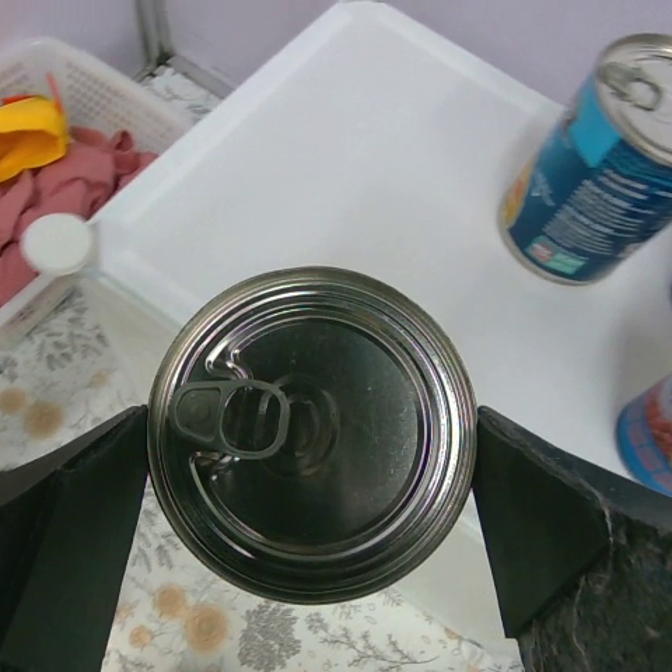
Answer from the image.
- With the gripper camera view in mind, would the white lid located at (59, 241) be wider than 8 centimetres?
- No
- To reach the white lid located at (59, 241) in this image, which way should the blue-labelled steel can located at (657, 126) go vertically?
- Down
- From the camera's view, compared with the white lid located at (59, 241), is the blue-labelled steel can located at (657, 126) right or left?
- Right
